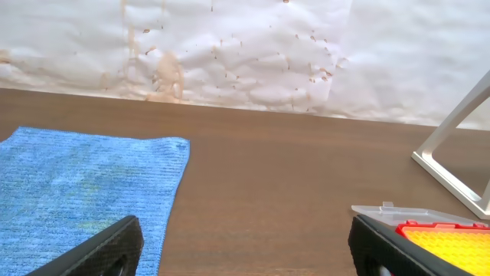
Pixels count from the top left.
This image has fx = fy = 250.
How far should I advance the hand so its fingertips are level with the blue cloth at (82,179)?
7.6 inches
You're trying to reach the blue cloth at (82,179). Move left or right?
left
